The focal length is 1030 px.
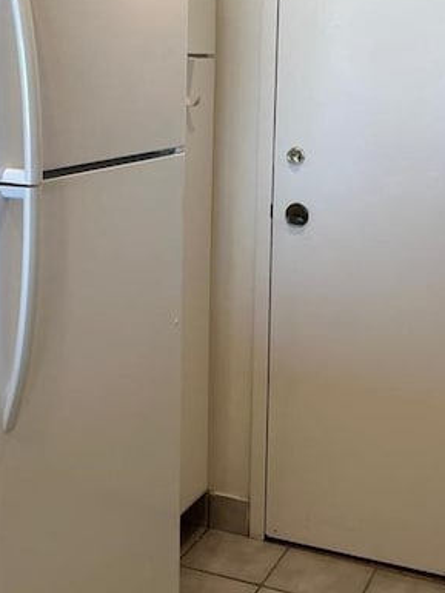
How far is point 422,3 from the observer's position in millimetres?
2678

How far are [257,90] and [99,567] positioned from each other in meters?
1.40

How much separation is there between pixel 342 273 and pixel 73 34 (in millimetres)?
1282

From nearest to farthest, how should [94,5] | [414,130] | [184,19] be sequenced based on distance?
1. [94,5]
2. [184,19]
3. [414,130]

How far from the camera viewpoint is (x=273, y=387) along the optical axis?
3055 mm

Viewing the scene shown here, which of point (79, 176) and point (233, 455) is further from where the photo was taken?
point (233, 455)

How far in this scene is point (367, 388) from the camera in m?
2.95

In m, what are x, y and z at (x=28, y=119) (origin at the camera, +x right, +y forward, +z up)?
(-0.33, 1.70, 0.30)

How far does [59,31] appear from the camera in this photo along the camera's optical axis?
1.81 meters

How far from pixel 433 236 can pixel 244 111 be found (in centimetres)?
64

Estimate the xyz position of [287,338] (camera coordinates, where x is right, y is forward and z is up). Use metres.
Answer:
(0.18, 3.00, -0.12)

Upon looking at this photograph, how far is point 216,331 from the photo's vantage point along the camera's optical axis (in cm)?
309

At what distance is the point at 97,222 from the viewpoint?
2013 mm

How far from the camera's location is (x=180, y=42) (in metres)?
2.27

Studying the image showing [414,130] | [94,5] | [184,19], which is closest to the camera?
[94,5]

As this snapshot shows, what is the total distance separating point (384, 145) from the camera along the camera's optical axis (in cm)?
278

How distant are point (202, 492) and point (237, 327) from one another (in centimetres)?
52

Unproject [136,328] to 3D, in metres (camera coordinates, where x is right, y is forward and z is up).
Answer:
(-0.19, 2.22, -0.07)

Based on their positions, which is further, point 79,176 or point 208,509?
point 208,509

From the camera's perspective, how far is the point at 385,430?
2.95 meters

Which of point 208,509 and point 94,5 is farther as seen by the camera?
point 208,509

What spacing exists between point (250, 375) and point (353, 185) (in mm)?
650

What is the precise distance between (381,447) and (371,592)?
0.39 meters
